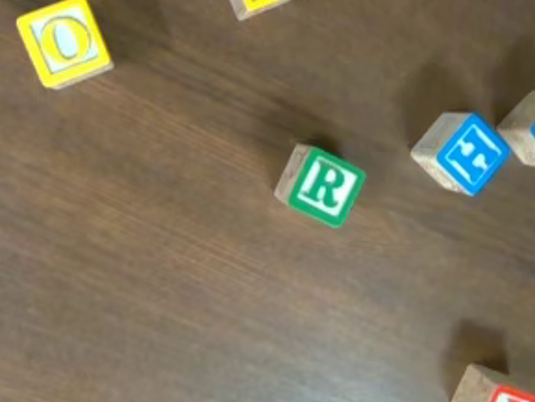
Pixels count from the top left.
- I'm about to grab the blue block at [472, 156]. How wide is it?
- Something like 3.1cm.
- what depth is the blue block at [472, 156] at
- Roughly 29.7cm.
